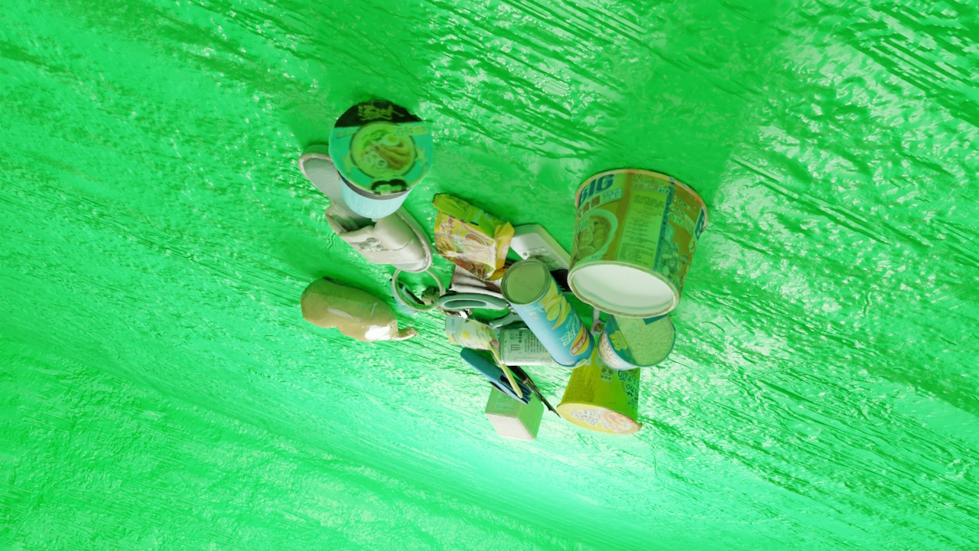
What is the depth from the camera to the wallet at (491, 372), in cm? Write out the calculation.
Edge pixels: (464, 347), (528, 402)
True span across the view ≈ 15.8 cm
Span in the image = √((528 − 464)² + (402 − 347)²) = 84 px
Focal length ≈ 700 px
Distance = focal length × true span ÷ span in the image = 700 × 15.8 ÷ 84 = 131.7 cm
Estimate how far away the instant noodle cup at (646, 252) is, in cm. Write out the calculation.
Edge pixels: (637, 169), (637, 318)
True span across the view ≈ 16.5 cm
Span in the image = 318 − 169 = 149 px
Distance = focal length × true span ÷ span in the image = 700 × 16.5 ÷ 149 = 77.5 cm
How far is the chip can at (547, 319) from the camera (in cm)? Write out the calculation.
Edge pixels: (513, 263), (581, 365)
True span across the view ≈ 17.2 cm
Span in the image = √((581 − 513)² + (365 − 263)²) = 123 px
Distance = focal length × true span ÷ span in the image = 700 × 17.2 ÷ 123 = 97.9 cm
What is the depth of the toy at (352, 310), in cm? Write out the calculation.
Edge pixels: (301, 294), (416, 335)
True span across the view ≈ 21.9 cm
Span in the image = √((416 − 301)² + (335 − 294)²) = 122 px
Distance = focal length × true span ÷ span in the image = 700 × 21.9 ÷ 122 = 125.7 cm
